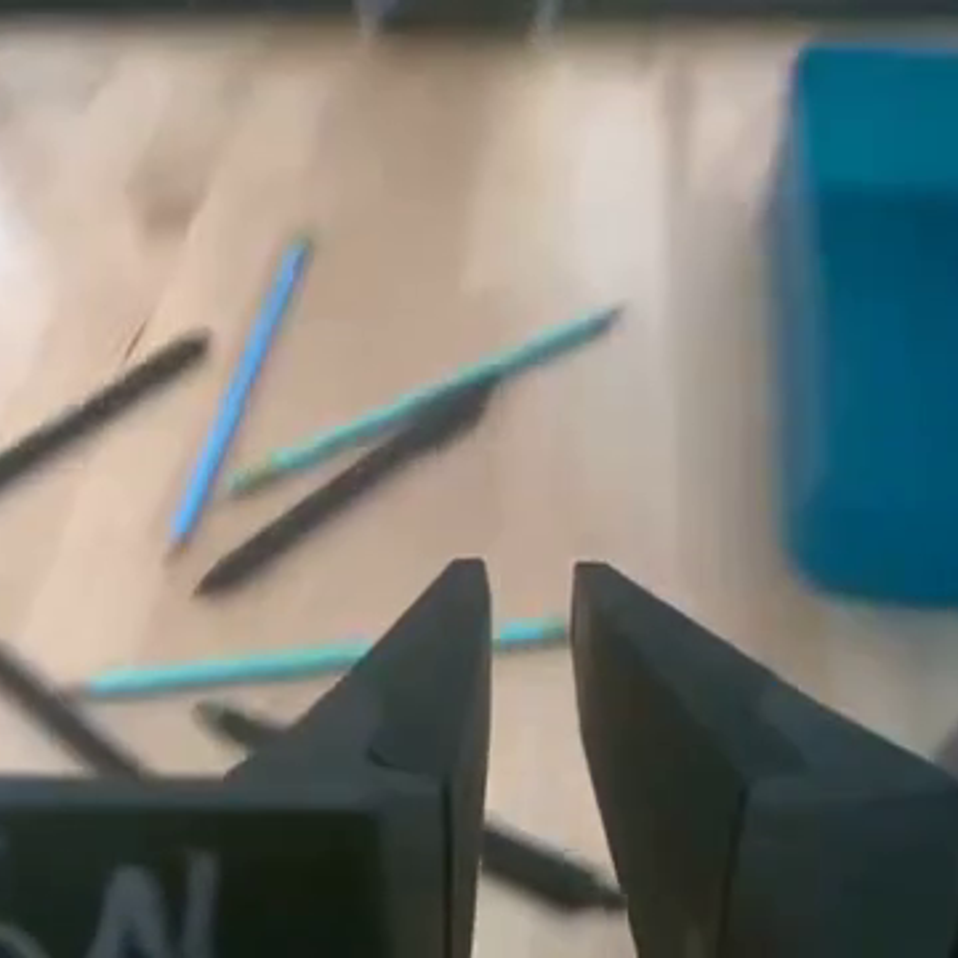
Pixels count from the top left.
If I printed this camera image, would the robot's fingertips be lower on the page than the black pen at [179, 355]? yes
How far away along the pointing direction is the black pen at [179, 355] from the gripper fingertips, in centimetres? around 27.5 centimetres
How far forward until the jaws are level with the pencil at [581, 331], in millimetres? around 278 millimetres
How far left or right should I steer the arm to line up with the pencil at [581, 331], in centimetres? 5.2 centimetres right
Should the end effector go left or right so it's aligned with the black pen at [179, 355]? left
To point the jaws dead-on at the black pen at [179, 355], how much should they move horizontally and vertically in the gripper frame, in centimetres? 12.4 centimetres left, 2.9 centimetres down
